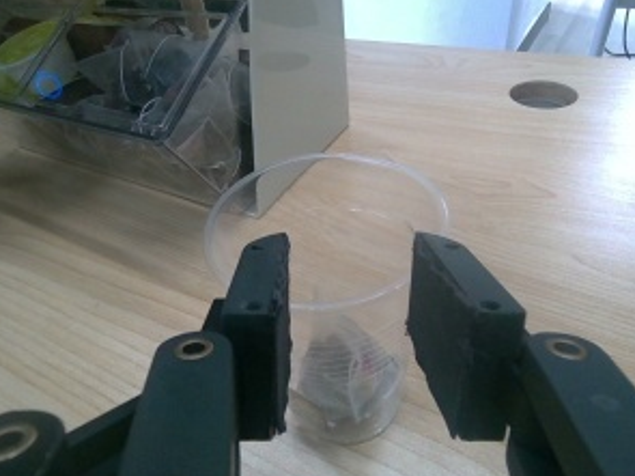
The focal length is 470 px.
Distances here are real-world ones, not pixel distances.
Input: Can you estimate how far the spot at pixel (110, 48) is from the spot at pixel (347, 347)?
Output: 11 in
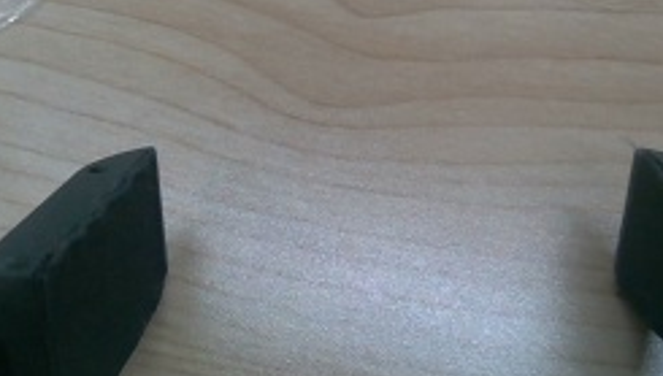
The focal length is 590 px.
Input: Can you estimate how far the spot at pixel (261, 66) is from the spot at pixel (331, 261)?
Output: 2 in
